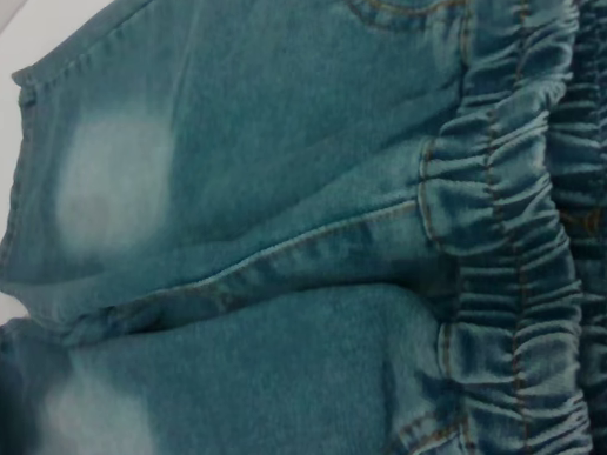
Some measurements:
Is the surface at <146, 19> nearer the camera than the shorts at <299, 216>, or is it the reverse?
The shorts at <299, 216>.
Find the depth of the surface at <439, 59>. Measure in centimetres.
27.0 cm.
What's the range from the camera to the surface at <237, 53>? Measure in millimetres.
387 mm.
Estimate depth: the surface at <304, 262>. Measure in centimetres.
29.1 cm.
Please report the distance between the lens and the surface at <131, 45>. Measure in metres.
0.481 m.
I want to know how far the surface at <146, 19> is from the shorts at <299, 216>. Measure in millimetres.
244 mm.
